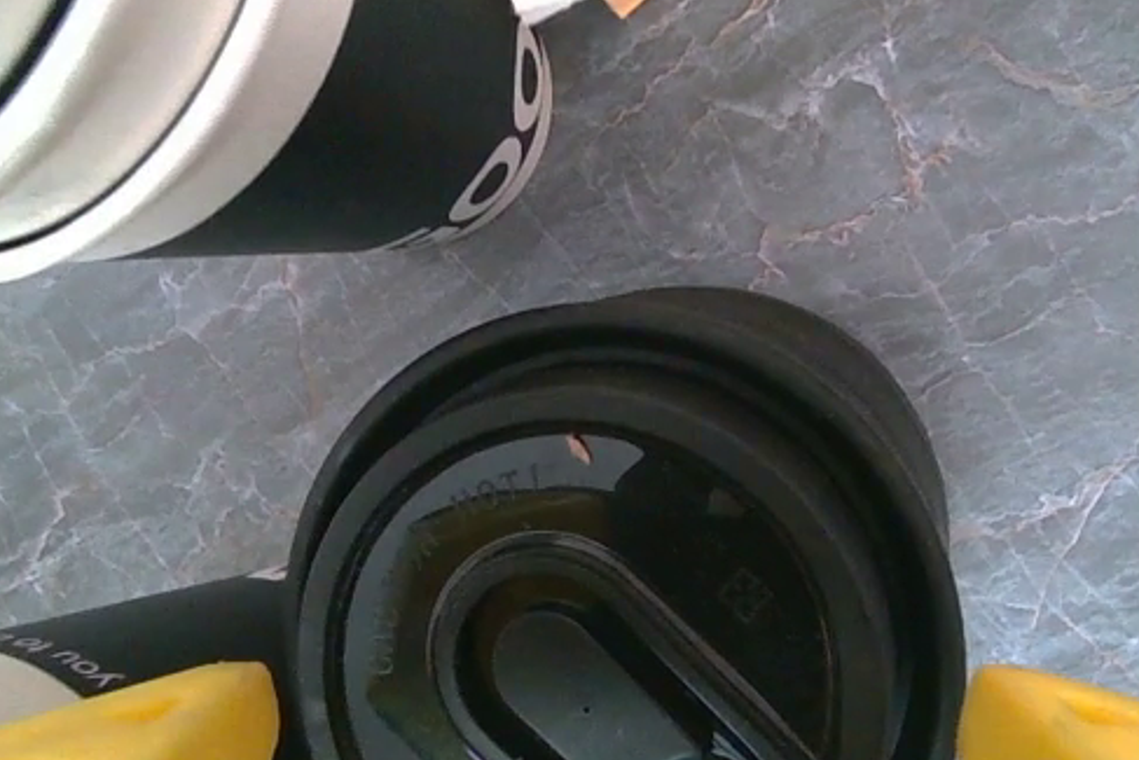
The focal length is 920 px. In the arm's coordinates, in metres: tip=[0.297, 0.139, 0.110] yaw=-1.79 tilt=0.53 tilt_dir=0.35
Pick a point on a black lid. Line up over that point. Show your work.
Black lid: pixel (632, 630)
Going straight down, the gripper lands at: (643, 682)
Gap right in the image ~ -0.001 m
Gap up in the image ~ 0.006 m
Image right, in the arm's axes = (cos(yaw), sin(yaw)) = (cos(-1.79), sin(-1.79)) = (-0.217, -0.976)
Image up, in the arm's axes = (-sin(yaw), cos(yaw)) = (0.976, -0.217)
Move = gap right * image right + gap up * image up = -0.001 * (-0.217, -0.976) + 0.006 * (0.976, -0.217) = (0.006, 0.000) m
New position = tip + move = (0.297, 0.139) + (0.006, 0.000) = (0.303, 0.139) m
Distance to move = sqrt(0.006**2 + 0.000**2) = 0.006 m
Lined up before moving (within 0.02 m)? 0.006 < 0.02, so yes
